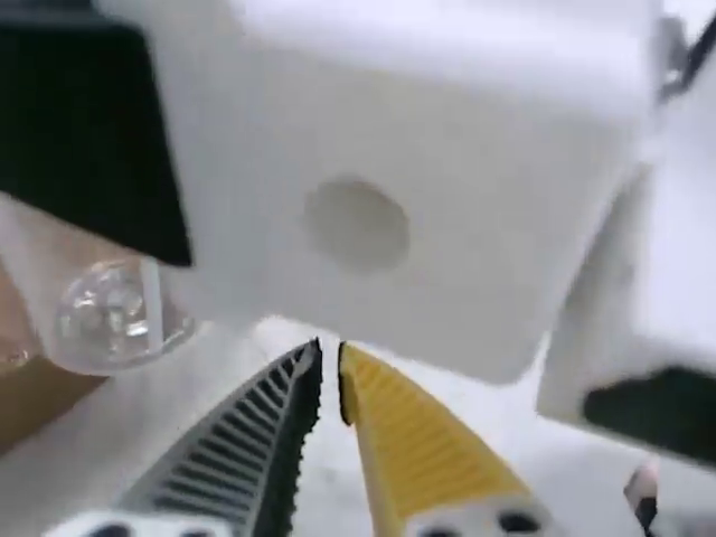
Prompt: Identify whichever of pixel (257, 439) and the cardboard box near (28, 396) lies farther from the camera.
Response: cardboard box near (28, 396)

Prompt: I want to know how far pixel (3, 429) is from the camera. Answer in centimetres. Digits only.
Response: 19.2

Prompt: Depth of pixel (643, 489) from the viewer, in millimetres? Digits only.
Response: 195

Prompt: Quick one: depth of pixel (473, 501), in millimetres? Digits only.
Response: 81

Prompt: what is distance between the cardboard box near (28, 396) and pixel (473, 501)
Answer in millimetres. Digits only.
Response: 178

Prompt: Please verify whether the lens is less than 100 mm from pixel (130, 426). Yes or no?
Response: no

